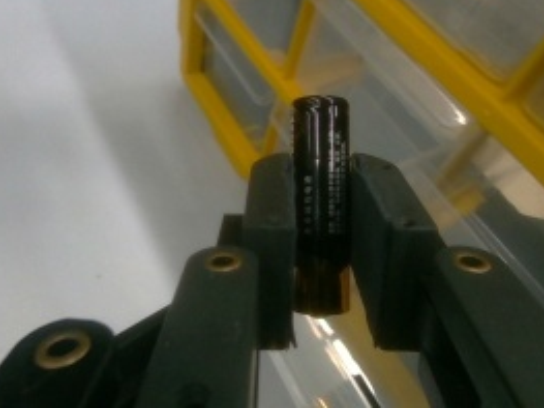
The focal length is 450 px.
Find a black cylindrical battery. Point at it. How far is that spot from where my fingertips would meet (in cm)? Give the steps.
Where the fingertips would meet: pixel (313, 194), depth ≈ 11.2 cm
Black cylindrical battery: pixel (317, 148), depth ≈ 8.8 cm
Ahead = object depth - fingertip depth = 8.8 - 11.2 = -2.4 cm
Right of the fingertips ≈ -0.1 cm
Down from the fingertips ≈ -1.1 cm
Distance = √(ahead² + right² + down²) = √((-2.4)² + (-0.1)² + (-1.1)²) = 2.6 cm
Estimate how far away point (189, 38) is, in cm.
39.1
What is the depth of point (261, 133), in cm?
35.6
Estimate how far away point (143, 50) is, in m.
0.458
